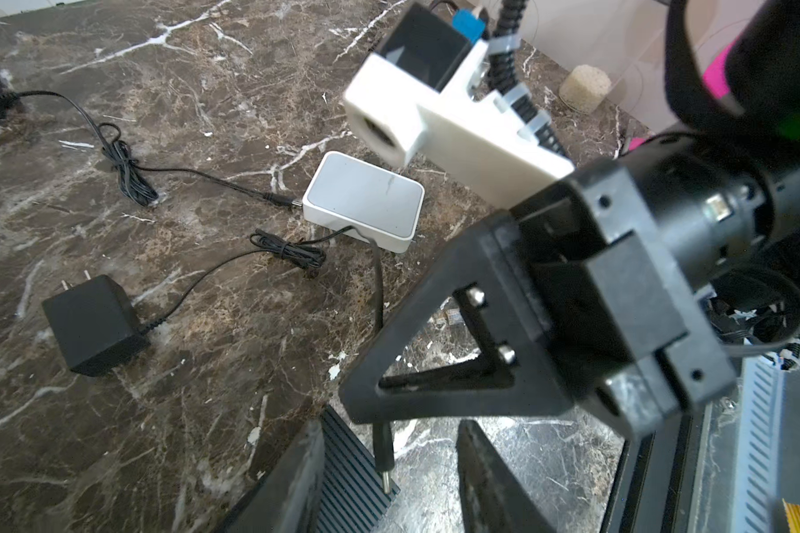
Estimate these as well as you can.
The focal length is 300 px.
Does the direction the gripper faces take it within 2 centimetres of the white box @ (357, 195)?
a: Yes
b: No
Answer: b
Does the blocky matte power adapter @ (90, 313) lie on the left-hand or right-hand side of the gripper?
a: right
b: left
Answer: b
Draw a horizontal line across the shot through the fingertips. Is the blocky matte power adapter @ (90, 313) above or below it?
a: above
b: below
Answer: a
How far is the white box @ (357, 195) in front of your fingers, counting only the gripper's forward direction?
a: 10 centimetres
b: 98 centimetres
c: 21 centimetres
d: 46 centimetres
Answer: c
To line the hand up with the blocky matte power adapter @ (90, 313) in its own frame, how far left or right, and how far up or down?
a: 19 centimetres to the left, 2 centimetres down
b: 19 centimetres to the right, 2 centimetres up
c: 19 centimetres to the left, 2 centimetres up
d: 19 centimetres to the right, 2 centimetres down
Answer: a
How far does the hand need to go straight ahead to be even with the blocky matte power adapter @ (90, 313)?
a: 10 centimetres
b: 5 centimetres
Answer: a
